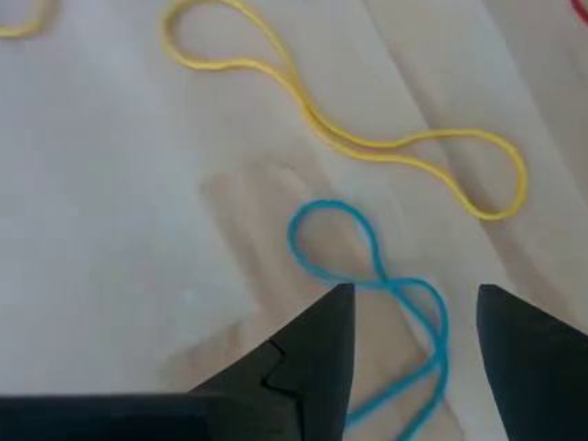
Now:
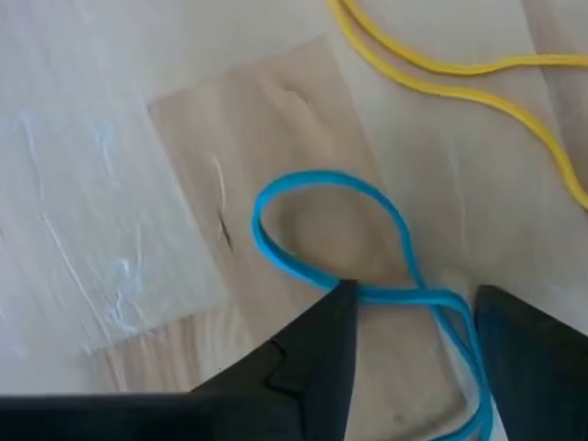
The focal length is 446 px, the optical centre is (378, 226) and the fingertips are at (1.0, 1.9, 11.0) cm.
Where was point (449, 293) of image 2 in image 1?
[404, 279]
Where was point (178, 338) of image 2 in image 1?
[228, 341]
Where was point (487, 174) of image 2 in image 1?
[414, 203]
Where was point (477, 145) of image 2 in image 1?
[406, 187]
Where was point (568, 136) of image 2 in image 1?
[457, 175]
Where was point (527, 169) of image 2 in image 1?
[437, 198]
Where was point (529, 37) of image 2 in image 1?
[424, 120]
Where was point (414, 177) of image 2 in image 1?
[371, 211]
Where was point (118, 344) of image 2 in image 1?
[186, 350]
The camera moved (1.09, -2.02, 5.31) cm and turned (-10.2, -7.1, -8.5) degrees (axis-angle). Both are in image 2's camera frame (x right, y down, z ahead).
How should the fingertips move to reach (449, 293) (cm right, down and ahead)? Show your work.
Match in image 1: (404, 279)
Lens distortion: small
With the camera's turn undone = (404, 279) rotated by (10.2, 7.1, 8.5) degrees = (457, 207)
Shift in y = 207 - 293 = -86 px
Pixels from centre = 207 - 226 = -19 px
Depth = (focal length * move down - pixels from centre * move ahead) / shift = (446 * (-2.02) - (-19) * 5.31) / (-86) = (-900.92 - (-100.89)) / (-86) = -800.03 / (-86) = 9.3 cm
Right of the camera = (x - centre x) * depth / focal length = (449 - 378) * 9.3 / 446 = 1.5 cm
Down from the camera = (y - centre y) * depth / focal length = (293 - 226) * 9.3 / 446 = 1.4 cm
From the fingertips = (right, down, depth) - fingertips = (1.5, 1.4, 9.3) - (1.0, 1.9, 11.0) = (0.5, -0.5, -1.7) cm
Would closing now pinch that exact spot? maybe
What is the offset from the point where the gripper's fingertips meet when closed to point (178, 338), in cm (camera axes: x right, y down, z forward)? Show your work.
Match in image 1: (228, 341)
Lens distortion: small
With the camera's turn undone = (228, 341) rotated by (10.2, 7.1, 8.5) degrees = (282, 239)
Shift in x = 282 - 178 = 104 px
Pixels from centre = 282 - 378 = -96 px
Depth = (focal length * move right - pixels from centre * move ahead) / shift = (446 * 1.09 - (-96) * 5.31) / 104 = (486.14 - (-509.76)) / 104 = 995.9 / 104 = 9.6 cm
Right of the camera = (x - centre x) * depth / focal length = (178 - 378) * 9.6 / 446 = -4.3 cm
Down from the camera = (y - centre y) * depth / focal length = (338 - 226) * 9.6 / 446 = 2.4 cm
From the fingertips = (right, down, depth) - fingertips = (-4.3, 2.4, 9.6) - (1.0, 1.9, 11.0) = (-5.3, 0.5, -1.4) cm
Would closing now pinch that exact spot? no
